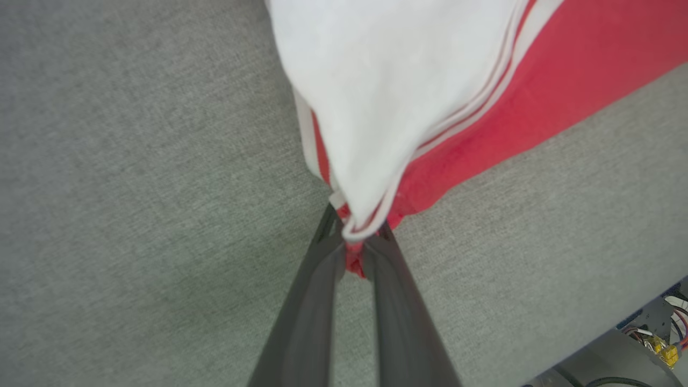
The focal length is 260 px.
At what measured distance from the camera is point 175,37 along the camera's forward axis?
90mm

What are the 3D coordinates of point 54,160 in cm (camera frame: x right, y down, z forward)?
(-10.8, -0.9, 9.3)

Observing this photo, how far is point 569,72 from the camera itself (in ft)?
0.348

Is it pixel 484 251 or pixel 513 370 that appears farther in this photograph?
pixel 513 370

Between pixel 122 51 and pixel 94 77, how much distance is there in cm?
1.4

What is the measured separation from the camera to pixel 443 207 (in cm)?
11.2

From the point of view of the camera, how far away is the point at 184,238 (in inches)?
4.01

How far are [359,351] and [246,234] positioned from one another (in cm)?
7.8

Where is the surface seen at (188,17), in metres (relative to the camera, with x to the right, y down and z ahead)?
(-0.054, -0.058, 0.089)

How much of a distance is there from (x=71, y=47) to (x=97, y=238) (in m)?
0.071

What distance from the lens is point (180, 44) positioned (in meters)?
0.090

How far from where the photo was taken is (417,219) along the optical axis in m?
0.111

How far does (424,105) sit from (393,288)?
2.44 inches

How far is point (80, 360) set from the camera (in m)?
0.107

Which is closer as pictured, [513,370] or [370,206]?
[370,206]

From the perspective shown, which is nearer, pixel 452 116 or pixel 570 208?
pixel 452 116

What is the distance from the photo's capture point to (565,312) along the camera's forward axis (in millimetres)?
137
